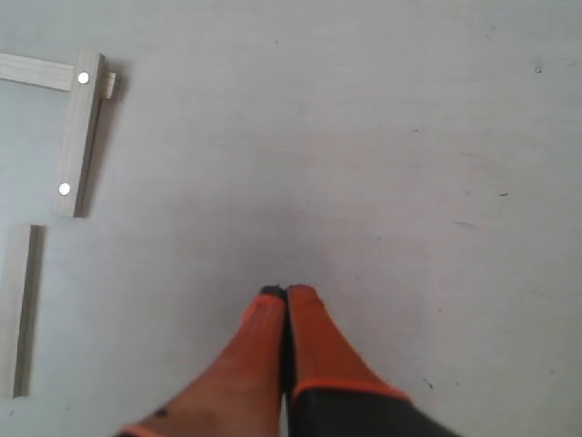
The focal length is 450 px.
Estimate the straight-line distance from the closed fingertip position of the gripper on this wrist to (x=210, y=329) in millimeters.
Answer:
173

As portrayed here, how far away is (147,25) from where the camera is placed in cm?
31.1

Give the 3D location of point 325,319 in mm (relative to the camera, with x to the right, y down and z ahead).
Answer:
(8, 26, 98)

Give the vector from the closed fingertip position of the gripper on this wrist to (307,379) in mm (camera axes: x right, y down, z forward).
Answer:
(3, -2, -45)

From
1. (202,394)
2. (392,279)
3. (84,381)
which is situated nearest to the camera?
(202,394)

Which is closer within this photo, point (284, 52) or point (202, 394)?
point (202, 394)

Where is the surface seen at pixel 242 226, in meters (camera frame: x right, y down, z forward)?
(-0.030, 0.016, 0.284)

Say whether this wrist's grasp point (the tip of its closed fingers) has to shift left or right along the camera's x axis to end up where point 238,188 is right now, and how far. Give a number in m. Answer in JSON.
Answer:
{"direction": "left", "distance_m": 0.032}

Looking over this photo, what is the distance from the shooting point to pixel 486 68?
0.272 metres

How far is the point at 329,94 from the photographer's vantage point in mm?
285

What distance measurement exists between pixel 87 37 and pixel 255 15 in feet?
0.395

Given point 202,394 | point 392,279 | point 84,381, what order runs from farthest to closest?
point 84,381
point 392,279
point 202,394

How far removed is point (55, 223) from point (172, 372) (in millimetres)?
126

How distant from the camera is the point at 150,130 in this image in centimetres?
30.1

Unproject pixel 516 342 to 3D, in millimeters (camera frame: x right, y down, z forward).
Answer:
(126, 79, 252)

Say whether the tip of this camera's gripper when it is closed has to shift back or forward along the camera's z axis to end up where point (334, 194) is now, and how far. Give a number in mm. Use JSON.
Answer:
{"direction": "forward", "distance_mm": 157}

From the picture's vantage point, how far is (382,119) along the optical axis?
278 mm

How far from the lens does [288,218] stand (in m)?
0.280

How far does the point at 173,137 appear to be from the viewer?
298 mm

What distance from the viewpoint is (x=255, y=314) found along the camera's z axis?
0.320ft

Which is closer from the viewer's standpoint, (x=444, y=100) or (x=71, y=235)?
(x=444, y=100)

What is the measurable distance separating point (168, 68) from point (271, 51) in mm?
71

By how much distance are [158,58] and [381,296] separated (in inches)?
8.41

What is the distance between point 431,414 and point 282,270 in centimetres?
11.6

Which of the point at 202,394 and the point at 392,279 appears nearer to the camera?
the point at 202,394

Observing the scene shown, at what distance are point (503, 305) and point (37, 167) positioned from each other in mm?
308

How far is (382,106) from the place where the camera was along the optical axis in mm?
279
